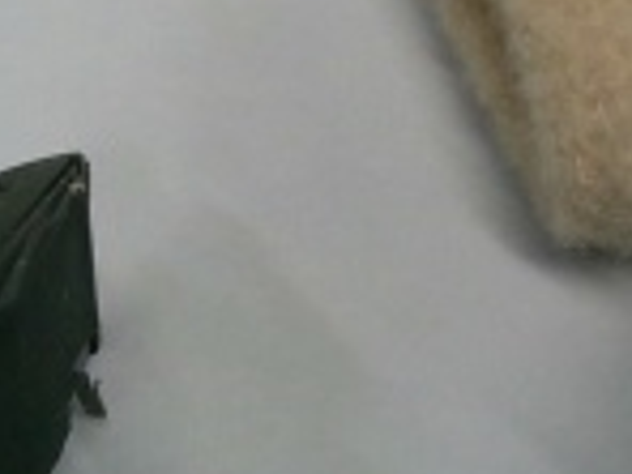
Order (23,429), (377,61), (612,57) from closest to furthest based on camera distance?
(23,429), (612,57), (377,61)

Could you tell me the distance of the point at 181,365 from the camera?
0.352 feet

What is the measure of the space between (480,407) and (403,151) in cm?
3.3

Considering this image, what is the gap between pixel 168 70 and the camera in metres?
0.12

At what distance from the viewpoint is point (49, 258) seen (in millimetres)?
79

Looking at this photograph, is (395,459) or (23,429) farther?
(395,459)

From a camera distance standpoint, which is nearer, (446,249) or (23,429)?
(23,429)

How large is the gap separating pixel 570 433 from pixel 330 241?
0.04 metres

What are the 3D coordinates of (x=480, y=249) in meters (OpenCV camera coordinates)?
(0.020, 0.001, 0.112)

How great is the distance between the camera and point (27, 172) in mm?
86

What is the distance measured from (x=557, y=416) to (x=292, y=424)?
2.9 cm

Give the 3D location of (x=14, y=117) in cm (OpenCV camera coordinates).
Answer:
(-3.9, -1.6, 12.2)

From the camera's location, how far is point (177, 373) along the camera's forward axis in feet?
0.35

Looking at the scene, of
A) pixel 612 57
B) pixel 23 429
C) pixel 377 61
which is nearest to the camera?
pixel 23 429

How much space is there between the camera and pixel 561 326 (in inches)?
4.24

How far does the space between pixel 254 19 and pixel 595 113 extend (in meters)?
0.05

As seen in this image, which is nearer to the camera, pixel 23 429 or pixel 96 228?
pixel 23 429

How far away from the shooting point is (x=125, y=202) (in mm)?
116

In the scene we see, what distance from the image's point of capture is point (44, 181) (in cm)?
8.4

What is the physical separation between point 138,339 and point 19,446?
3.5cm

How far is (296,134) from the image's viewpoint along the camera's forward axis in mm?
119

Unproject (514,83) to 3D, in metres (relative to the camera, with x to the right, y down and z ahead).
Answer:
(0.024, -0.018, 0.108)
